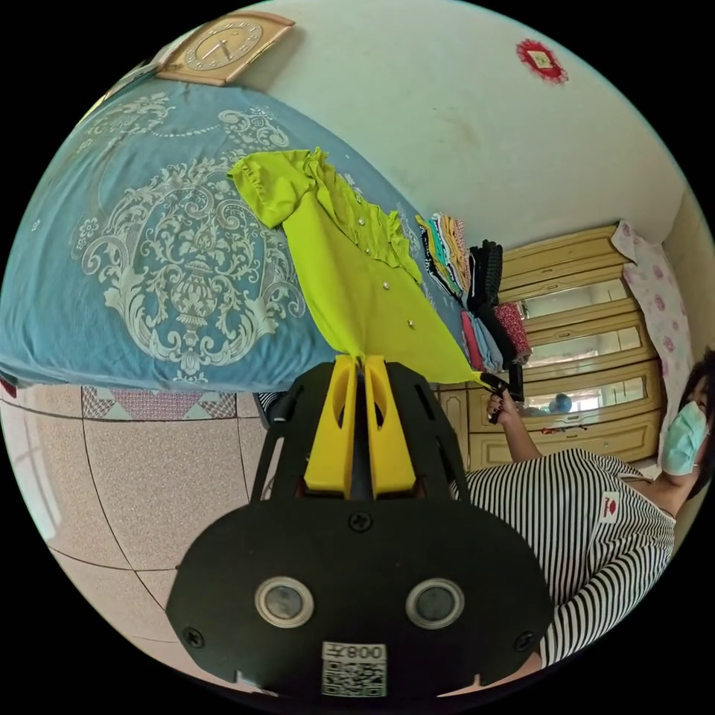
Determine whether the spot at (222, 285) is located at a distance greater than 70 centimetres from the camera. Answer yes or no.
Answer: No.
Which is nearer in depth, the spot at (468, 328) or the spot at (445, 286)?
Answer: The spot at (445, 286).
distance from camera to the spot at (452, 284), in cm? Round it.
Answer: 136 centimetres.
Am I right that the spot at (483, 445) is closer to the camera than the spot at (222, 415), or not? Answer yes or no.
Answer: No.
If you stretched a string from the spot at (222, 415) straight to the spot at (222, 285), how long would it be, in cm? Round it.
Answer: 79 centimetres.
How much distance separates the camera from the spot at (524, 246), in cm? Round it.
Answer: 161 centimetres.
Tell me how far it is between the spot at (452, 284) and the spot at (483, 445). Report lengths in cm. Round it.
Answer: 172 centimetres.
